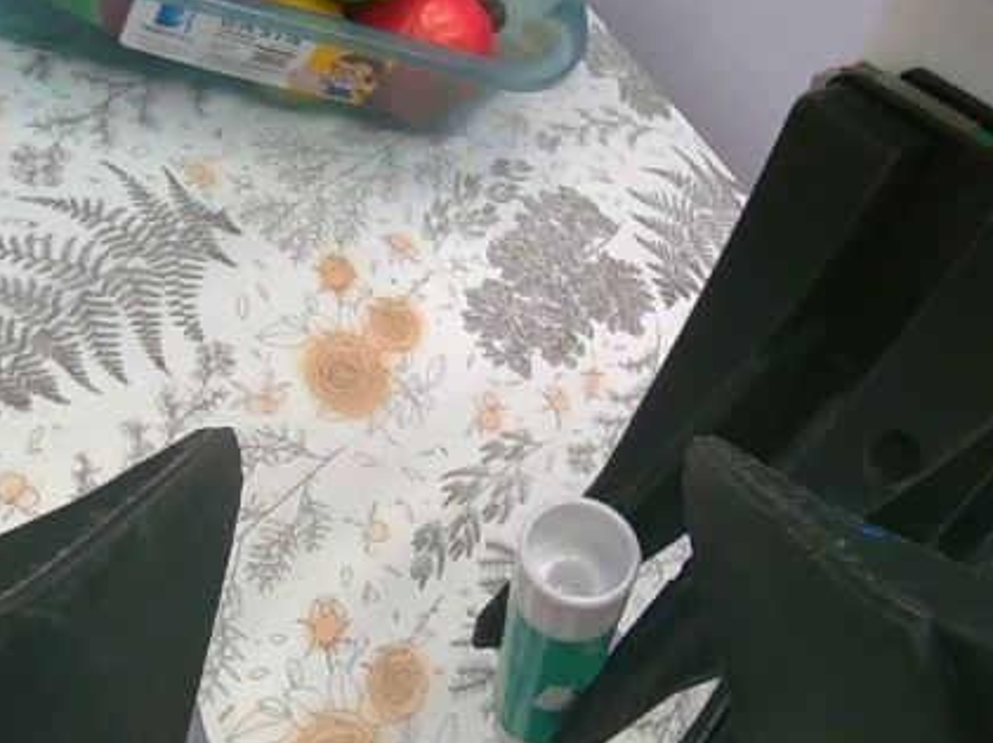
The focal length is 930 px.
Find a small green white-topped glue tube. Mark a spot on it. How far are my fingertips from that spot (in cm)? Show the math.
Where the fingertips would meet: pixel (458, 455), depth: about 14.9 cm
Small green white-topped glue tube: pixel (576, 548), depth: about 14.8 cm
Ahead = object depth - fingertip depth = 14.8 - 14.9 = -0.1 cm
Right of the fingertips: about 1.9 cm
Down from the fingertips: about 1.5 cm
Distance = sqrt(ahead^2 + right^2 + down^2) = sqrt((-0.1)^2 + 1.9^2 + 1.5^2) = 2.4 cm
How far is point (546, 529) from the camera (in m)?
0.15
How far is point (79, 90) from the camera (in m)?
0.44
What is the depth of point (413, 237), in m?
0.50
